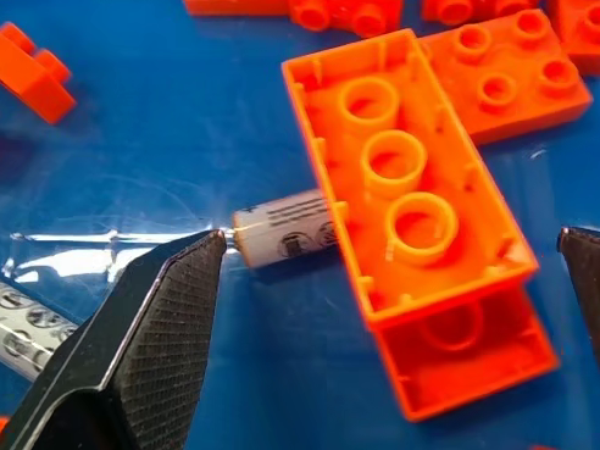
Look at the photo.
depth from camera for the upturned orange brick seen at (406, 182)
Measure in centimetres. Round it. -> 9cm
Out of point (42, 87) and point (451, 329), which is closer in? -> Point (451, 329)
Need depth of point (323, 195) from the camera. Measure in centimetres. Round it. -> 11cm
